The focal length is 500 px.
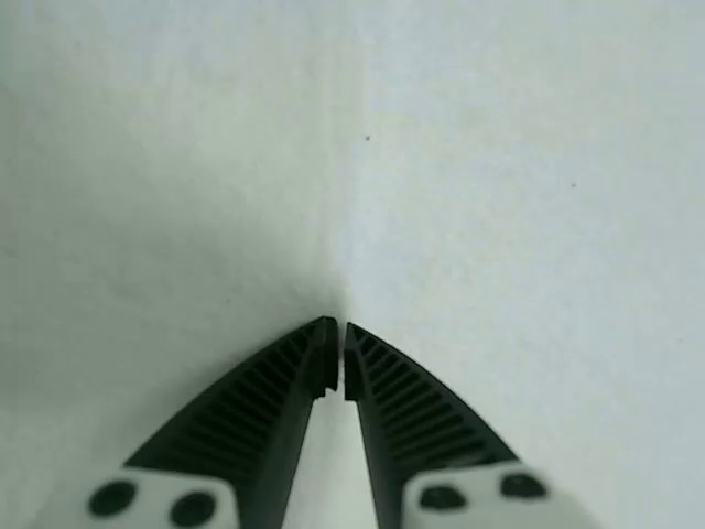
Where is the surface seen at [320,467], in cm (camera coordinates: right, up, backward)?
(-1.2, -5.5, -13.4)

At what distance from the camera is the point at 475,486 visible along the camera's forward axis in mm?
76

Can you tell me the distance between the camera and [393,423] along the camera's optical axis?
3.67 inches

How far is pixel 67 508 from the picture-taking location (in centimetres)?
7.1

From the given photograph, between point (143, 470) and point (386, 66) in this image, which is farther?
point (386, 66)

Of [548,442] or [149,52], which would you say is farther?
[548,442]

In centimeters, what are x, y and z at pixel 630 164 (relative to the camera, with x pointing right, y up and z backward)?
(7.1, 2.7, -13.2)

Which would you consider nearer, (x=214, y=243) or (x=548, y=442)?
(x=214, y=243)

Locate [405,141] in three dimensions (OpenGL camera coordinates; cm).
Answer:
(1.0, 2.9, -11.9)

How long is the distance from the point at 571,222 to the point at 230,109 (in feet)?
0.298

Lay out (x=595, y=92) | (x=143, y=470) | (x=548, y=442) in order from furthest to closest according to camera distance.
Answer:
1. (x=548, y=442)
2. (x=595, y=92)
3. (x=143, y=470)

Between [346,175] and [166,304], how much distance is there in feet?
0.169

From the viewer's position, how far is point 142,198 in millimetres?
109

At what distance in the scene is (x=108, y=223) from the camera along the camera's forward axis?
0.357 ft

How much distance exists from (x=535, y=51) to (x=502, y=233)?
44 millimetres

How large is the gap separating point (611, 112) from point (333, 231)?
0.255ft

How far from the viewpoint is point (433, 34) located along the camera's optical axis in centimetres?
11.4

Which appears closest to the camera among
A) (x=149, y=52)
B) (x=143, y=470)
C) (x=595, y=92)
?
(x=143, y=470)

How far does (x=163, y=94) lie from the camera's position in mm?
106

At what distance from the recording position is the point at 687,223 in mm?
140

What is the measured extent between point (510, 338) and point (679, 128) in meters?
0.072

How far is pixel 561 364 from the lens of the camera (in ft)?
0.478

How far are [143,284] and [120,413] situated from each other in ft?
0.105
